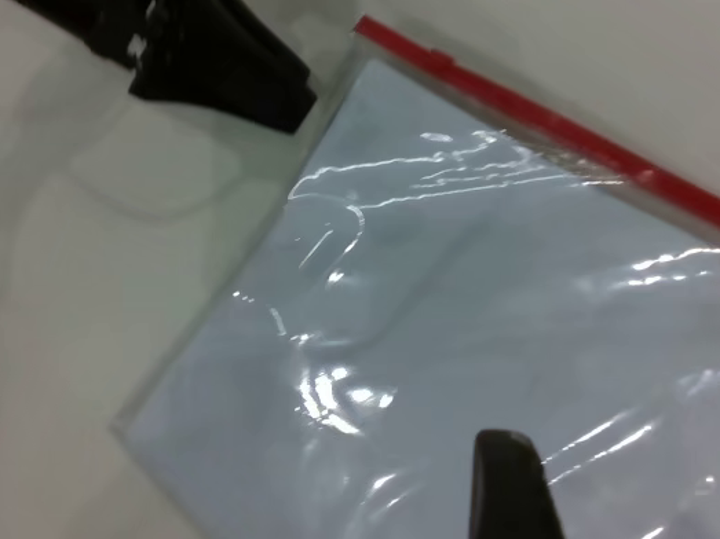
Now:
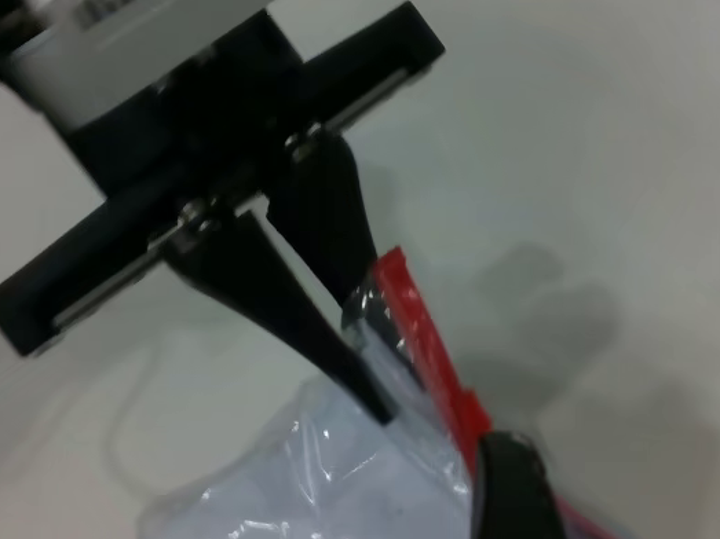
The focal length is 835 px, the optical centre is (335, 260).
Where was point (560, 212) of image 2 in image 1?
out of view
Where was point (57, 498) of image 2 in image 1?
[69, 371]
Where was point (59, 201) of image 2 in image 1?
out of view
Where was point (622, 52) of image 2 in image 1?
out of view
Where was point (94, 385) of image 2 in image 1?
[60, 275]
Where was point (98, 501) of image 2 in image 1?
[108, 357]
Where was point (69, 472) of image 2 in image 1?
[71, 348]
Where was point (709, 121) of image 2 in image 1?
out of view
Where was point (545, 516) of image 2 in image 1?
on the gripper
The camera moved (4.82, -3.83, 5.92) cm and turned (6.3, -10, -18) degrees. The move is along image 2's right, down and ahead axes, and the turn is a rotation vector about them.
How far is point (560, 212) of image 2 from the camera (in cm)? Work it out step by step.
Same point in image 1: out of view, so can't triangulate
Depth ≈ 36.6 cm
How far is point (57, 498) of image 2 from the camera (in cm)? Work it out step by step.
Same point in image 1: (69, 371)
Lens distortion: small
Corrected for the turn = (69, 371) rotated by (-6.3, 10, 18) degrees = (183, 394)
Shift in x = 183 − 57 = 126 px
Pixels from centre = 183 − 335 = -152 px
Depth = (focal length × move right − pixels from centre × move ahead) ÷ shift = (835 × 4.82 − (-152) × 5.92) ÷ 126 = (4024.7 − (-899.84)) ÷ 126 = 4924.54 ÷ 126 = 39.1 cm
